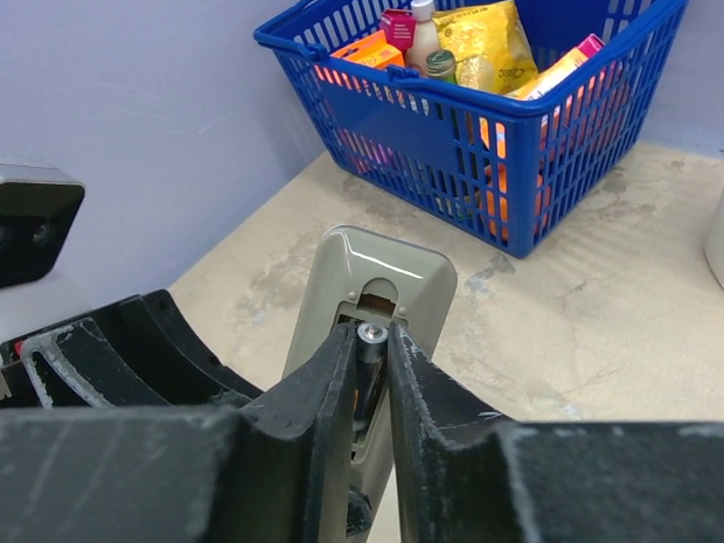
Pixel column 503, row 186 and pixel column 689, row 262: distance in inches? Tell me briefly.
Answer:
Roughly 7.8 in in a straight line.
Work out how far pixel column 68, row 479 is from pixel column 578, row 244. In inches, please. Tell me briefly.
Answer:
Around 20.1 in, point to point.
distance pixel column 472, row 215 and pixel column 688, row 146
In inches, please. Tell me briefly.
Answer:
Estimated: 11.2 in.
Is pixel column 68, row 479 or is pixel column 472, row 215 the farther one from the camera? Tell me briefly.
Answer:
Pixel column 472, row 215 is further.
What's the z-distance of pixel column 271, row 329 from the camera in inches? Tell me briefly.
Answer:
20.3 in or so.
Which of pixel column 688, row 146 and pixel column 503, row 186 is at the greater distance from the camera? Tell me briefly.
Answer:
Pixel column 688, row 146 is further away.
